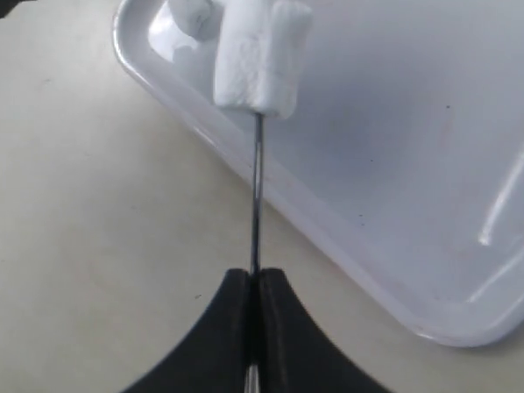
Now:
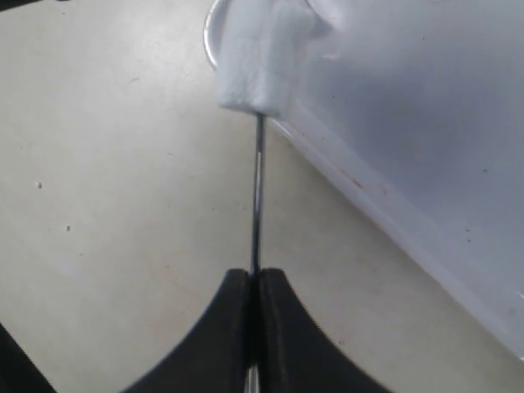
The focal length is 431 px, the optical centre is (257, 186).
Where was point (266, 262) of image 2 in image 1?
[184, 256]
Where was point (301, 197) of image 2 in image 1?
[214, 192]
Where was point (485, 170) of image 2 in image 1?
[371, 159]
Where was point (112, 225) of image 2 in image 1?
[32, 230]
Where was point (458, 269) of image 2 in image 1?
[352, 251]
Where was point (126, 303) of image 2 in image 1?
[50, 306]
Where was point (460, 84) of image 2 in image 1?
[348, 80]
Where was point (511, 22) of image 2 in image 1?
[389, 22]
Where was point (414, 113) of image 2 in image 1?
[310, 108]
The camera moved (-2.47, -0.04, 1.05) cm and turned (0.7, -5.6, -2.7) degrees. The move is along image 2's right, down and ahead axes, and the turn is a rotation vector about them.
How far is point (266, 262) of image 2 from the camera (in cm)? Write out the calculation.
In image 1: (184, 256)
Lens distortion: small
With the camera's turn undone = (184, 256) rotated by (-0.7, 5.6, 2.7) degrees = (223, 258)
Parallax in x = 223 − 266 = -43 px
Pixels from centre = 223 − 257 = -34 px
Depth = (focal length × move right − pixels from centre × move ahead) / parallax = (431 × (-2.47) − (-34) × 1.05) / (-43) = (-1064.57 − (-35.7)) / (-43) = -1028.87 / (-43) = 23.9 cm
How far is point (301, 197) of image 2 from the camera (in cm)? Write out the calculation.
In image 1: (214, 192)
Lens distortion: small
With the camera's turn undone = (214, 192) rotated by (-0.7, 5.6, 2.7) degrees = (256, 196)
Parallax in x = 256 − 301 = -45 px
Pixels from centre = 256 − 257 = -1 px
Depth = (focal length × move right − pixels from centre × move ahead) / parallax = (431 × (-2.47) − (-1) × 1.05) / (-45) = (-1064.57 − (-1.05)) / (-45) = -1063.52 / (-45) = 23.6 cm
